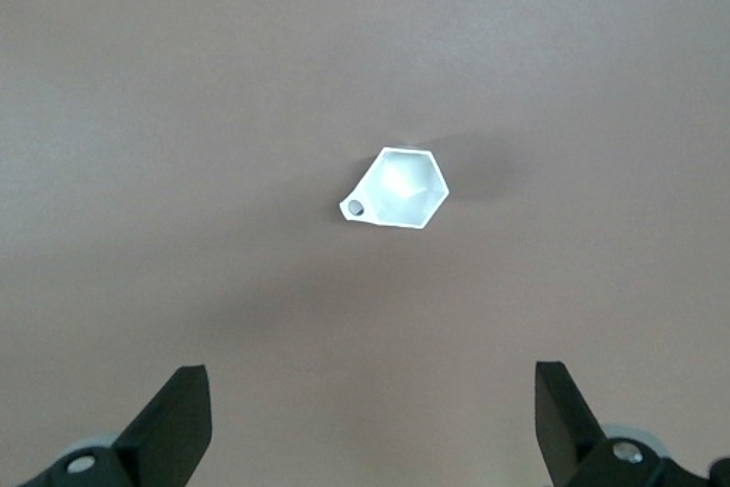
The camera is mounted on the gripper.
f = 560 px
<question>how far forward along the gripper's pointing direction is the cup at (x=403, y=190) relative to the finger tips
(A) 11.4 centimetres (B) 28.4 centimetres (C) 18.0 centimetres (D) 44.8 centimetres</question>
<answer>(D)</answer>
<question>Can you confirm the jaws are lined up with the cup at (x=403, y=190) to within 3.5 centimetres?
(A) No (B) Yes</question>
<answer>(B)</answer>
